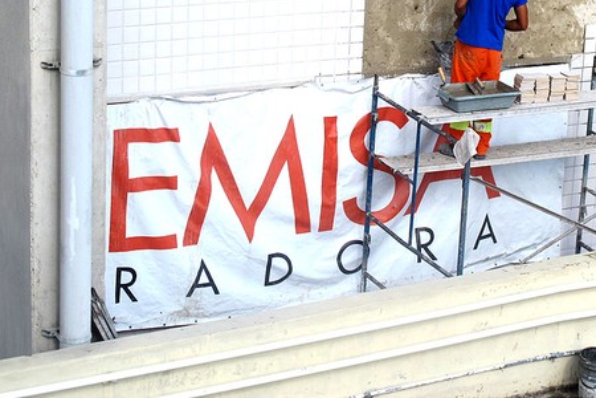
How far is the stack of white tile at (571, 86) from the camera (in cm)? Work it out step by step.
Opposite edges: (571, 74), (571, 100)
Real size ≈ 22.3 cm
Size in the image = 100 − 74 = 26 px
Focal length ≈ 1430 px
Distance from the camera = focal length × real size / size in the image = 1430 × 22.3 / 26 = 1226.5 cm
